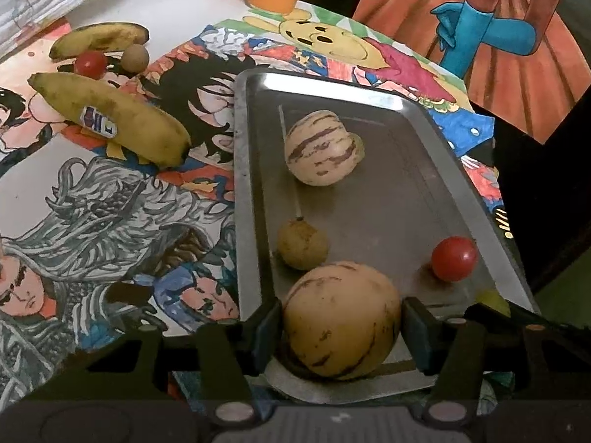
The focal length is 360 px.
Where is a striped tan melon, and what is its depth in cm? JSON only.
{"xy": [341, 320], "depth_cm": 13.4}
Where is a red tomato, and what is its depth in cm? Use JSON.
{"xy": [454, 258], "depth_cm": 22.4}
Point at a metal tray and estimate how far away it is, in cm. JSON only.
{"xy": [250, 183], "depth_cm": 22.0}
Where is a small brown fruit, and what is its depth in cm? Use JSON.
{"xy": [302, 244], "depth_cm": 19.2}
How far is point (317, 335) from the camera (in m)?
0.134
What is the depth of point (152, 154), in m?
0.200
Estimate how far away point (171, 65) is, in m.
0.300
